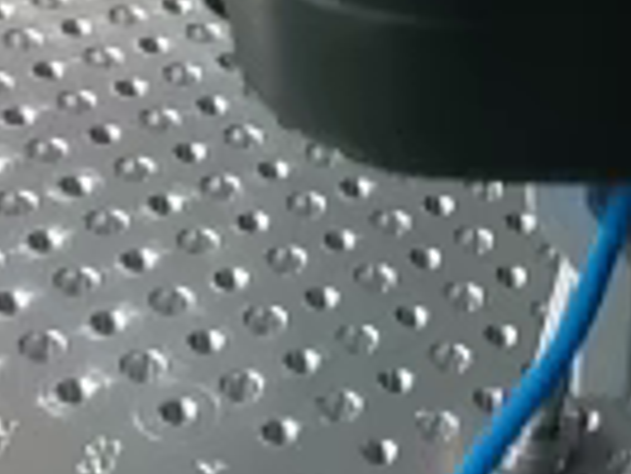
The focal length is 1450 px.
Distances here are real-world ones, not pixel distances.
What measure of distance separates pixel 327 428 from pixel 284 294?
0.127 feet

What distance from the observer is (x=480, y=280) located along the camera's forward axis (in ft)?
1.068

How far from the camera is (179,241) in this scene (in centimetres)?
32.8

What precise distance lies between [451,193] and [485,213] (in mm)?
10

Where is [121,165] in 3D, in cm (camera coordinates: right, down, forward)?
(-4.4, -1.6, 34.8)

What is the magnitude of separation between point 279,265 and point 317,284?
12 millimetres

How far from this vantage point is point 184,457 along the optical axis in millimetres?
281

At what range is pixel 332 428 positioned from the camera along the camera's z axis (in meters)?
0.289

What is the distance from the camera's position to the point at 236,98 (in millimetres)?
370

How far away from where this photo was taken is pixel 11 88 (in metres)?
0.364

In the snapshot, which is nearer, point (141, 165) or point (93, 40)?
point (141, 165)

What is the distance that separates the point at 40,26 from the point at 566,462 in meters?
0.183

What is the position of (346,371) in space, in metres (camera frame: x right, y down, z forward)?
(0.006, 0.028, 0.301)

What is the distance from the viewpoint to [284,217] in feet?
1.104

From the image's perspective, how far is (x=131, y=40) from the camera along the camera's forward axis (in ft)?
1.259

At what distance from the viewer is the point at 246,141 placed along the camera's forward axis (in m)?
0.360

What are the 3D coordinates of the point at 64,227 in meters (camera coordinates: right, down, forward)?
(-0.054, -0.002, 0.327)

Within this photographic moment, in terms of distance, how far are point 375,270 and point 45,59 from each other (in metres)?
0.105
